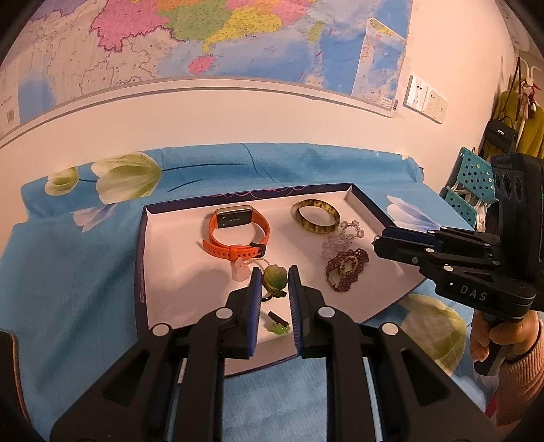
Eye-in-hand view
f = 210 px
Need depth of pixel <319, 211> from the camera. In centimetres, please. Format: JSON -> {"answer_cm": 28.7}
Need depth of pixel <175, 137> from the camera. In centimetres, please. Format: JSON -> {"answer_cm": 28.2}
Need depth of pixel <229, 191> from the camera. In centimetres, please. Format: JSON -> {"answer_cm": 31.1}
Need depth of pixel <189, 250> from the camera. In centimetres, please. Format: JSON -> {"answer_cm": 20.3}
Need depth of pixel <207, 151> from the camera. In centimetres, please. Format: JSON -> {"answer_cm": 30.4}
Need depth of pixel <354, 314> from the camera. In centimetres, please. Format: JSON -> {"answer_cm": 17.6}
